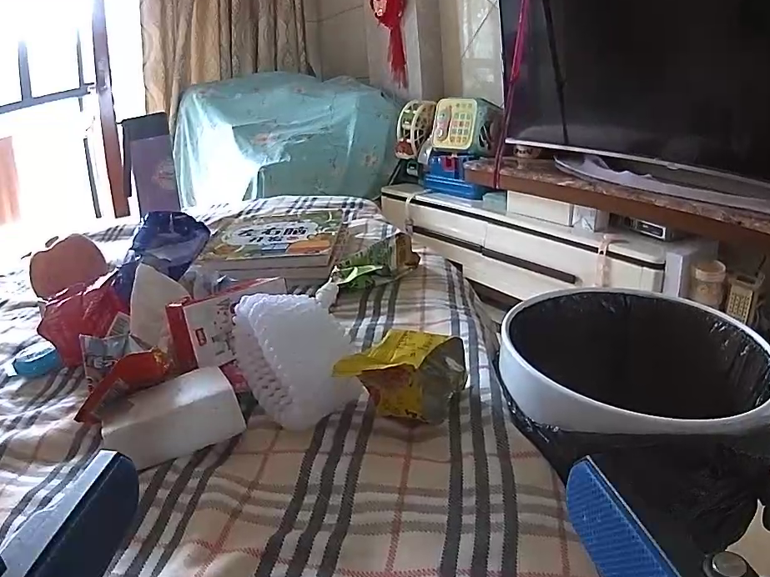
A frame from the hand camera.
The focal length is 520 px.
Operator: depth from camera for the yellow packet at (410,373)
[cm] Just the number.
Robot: 28
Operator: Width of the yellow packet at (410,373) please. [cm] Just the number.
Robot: 5
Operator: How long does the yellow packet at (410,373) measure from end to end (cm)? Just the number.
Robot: 8
